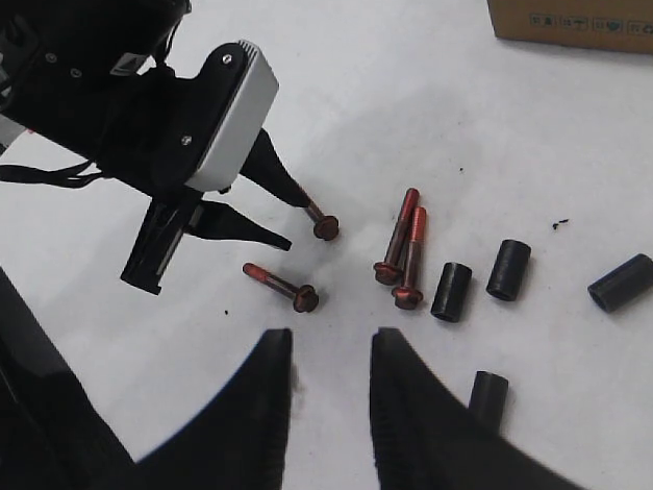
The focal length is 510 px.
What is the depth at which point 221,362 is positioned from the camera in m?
0.38

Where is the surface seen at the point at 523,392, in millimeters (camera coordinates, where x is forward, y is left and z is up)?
(288, -109, -81)

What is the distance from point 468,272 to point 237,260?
18.4cm

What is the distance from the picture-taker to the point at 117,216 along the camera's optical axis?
49.8 cm

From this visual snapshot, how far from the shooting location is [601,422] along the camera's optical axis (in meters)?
0.27

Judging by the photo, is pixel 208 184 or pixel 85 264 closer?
pixel 208 184

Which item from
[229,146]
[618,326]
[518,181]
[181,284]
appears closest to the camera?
[229,146]

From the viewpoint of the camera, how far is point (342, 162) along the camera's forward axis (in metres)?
0.41

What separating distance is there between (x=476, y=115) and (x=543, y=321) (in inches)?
6.30

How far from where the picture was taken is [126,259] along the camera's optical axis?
0.47 metres

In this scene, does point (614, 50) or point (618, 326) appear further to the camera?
point (614, 50)

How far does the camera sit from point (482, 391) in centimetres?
28.7

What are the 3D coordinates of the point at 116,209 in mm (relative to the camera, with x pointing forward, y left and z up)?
(503, 206, 35)

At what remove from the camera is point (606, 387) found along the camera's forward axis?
0.895ft

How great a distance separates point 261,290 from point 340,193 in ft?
0.31

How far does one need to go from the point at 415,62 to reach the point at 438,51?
0.068 ft

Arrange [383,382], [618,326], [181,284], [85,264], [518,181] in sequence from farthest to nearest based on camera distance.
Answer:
[85,264], [181,284], [518,181], [618,326], [383,382]

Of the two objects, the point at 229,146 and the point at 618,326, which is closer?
the point at 229,146

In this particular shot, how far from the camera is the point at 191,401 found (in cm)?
37.6

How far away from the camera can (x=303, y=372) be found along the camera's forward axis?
13.70 inches

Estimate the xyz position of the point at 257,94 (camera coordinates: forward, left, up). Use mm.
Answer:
(241, 33, 72)

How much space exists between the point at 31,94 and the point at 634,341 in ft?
1.06

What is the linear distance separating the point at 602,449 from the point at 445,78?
0.28 meters
